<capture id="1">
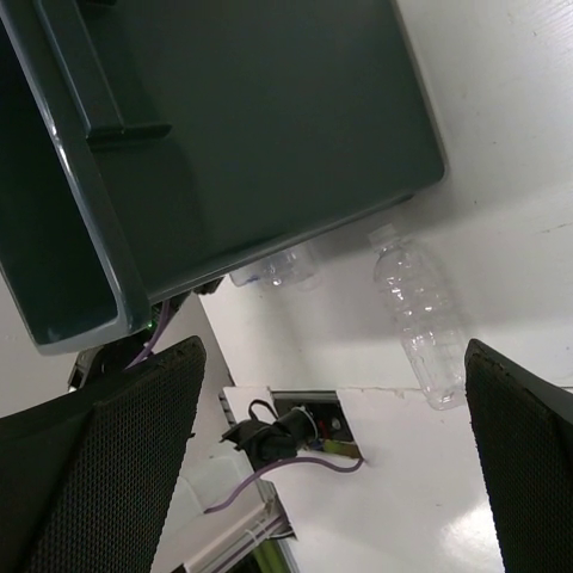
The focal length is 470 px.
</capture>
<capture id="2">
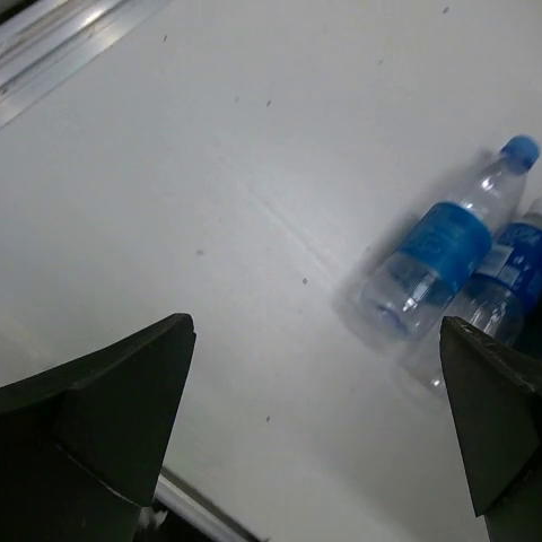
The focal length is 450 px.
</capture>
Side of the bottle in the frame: right.
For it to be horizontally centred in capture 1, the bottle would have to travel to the left.
